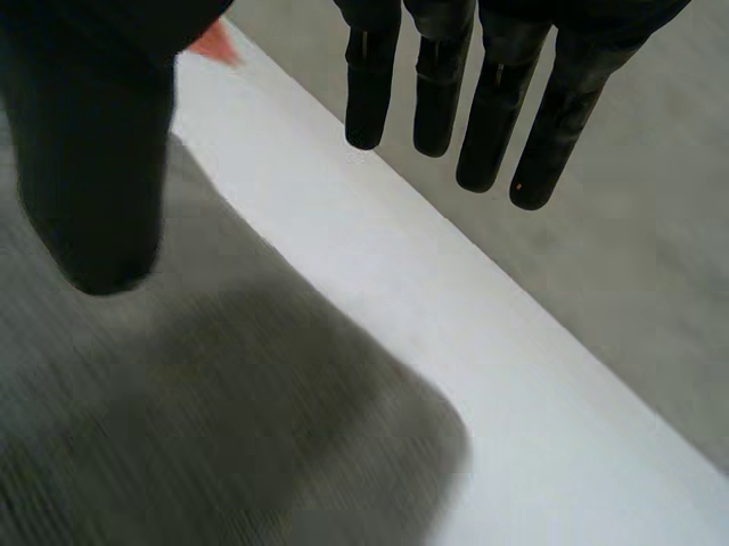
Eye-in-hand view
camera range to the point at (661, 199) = 0.555 m.
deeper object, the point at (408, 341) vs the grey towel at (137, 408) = The point at (408, 341).
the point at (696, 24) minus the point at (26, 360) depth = 0.340 m.
